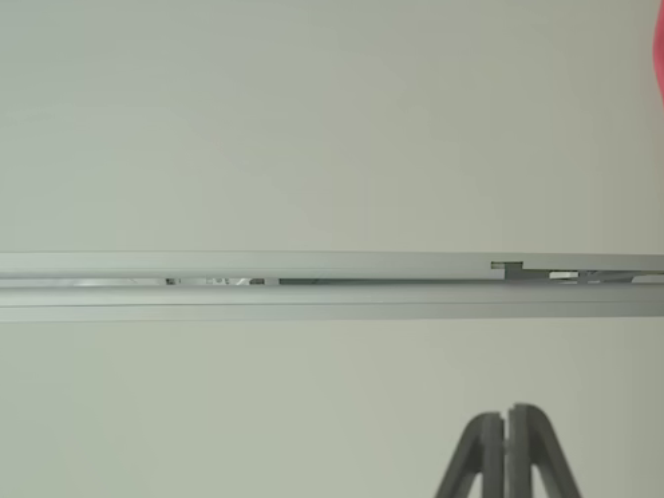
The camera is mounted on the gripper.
Prompt: Work out which of point (3, 458) and point (613, 173) is closer to the camera.
Response: point (613, 173)

Prompt: Please tell me the depth of point (372, 94) as seen from the camera.
Response: around 51.5 centimeters

Prompt: Say which is nearer to the lens: point (406, 122) or point (102, 474).
Response: point (406, 122)

